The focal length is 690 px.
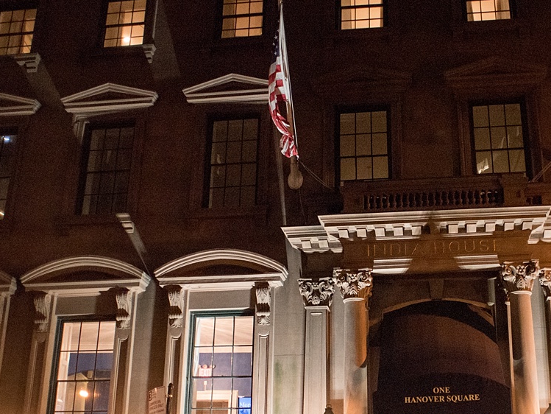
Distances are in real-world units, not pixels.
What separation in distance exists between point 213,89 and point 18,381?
28.0ft

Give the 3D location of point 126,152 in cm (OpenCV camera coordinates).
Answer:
(-376, -135, 1900)

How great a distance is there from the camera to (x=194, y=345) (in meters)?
16.4

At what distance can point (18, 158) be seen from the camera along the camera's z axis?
19320mm

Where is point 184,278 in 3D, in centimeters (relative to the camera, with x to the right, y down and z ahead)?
(-208, 171, 1648)

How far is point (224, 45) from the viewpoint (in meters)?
19.2

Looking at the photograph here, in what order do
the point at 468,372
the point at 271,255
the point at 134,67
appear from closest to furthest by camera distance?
the point at 468,372 < the point at 271,255 < the point at 134,67

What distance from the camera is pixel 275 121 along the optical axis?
14.7m

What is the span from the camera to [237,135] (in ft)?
60.4

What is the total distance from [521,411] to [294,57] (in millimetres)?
10620

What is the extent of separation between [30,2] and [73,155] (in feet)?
17.2

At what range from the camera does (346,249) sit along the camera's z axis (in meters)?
15.5

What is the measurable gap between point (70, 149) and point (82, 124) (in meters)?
0.80

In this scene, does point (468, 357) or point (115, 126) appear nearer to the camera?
point (468, 357)

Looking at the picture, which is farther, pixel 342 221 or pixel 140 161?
pixel 140 161

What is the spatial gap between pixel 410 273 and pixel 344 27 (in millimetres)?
7329

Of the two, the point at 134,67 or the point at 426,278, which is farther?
the point at 134,67

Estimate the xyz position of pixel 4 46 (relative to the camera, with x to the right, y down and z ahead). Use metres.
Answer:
(-7.33, -4.30, 21.09)

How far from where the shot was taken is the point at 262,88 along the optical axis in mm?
18185

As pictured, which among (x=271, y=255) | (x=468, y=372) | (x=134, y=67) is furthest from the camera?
(x=134, y=67)

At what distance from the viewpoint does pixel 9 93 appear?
20.0 metres

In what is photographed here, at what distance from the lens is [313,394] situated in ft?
48.5

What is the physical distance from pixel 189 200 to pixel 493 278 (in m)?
7.69
